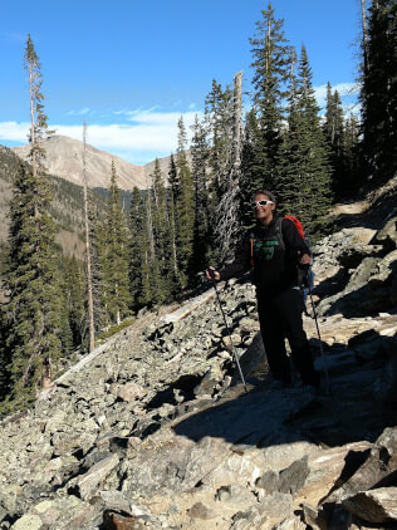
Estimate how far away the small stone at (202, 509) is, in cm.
548.0
